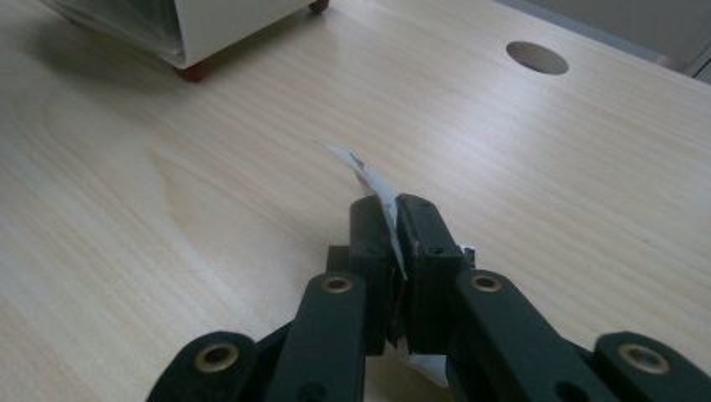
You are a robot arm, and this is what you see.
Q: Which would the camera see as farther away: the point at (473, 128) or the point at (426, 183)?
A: The point at (473, 128).
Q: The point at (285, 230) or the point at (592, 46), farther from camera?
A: The point at (592, 46).
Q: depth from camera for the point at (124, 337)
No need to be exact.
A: 4 inches.
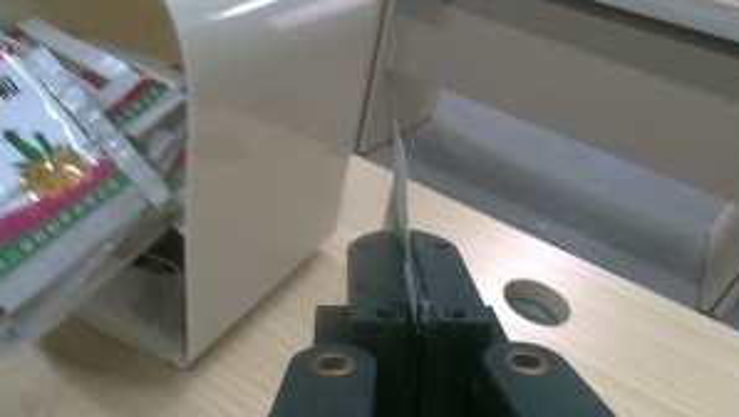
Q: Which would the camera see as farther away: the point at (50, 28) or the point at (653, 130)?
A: The point at (653, 130).
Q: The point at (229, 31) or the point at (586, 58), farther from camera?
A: The point at (586, 58).
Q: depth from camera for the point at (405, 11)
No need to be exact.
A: 62 inches.
